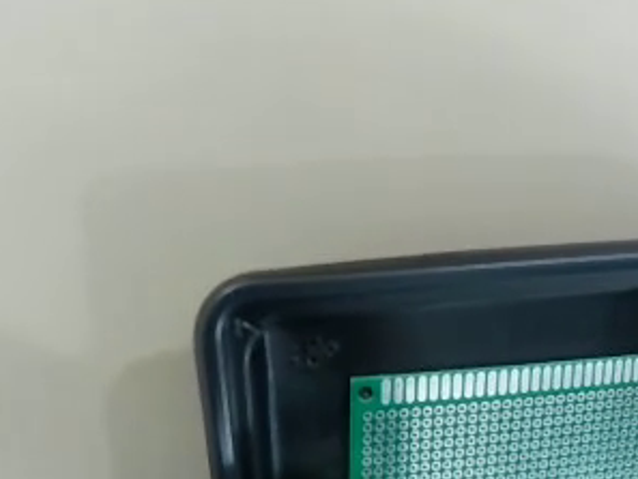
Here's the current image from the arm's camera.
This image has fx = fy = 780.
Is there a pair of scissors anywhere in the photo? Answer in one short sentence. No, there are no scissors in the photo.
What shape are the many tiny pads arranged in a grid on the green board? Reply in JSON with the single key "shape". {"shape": "ring"}
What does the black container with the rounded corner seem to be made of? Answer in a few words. Glossy black plastic
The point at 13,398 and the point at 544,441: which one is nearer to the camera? the point at 13,398
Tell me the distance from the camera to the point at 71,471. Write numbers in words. fifteen centimetres
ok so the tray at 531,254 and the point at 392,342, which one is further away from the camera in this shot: the point at 392,342
